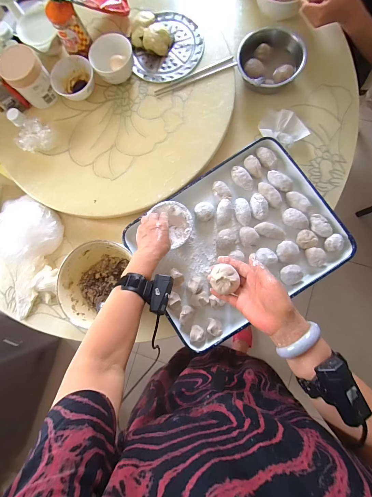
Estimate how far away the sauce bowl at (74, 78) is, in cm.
64.4
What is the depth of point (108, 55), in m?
0.589
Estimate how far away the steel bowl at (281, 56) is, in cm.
61.4
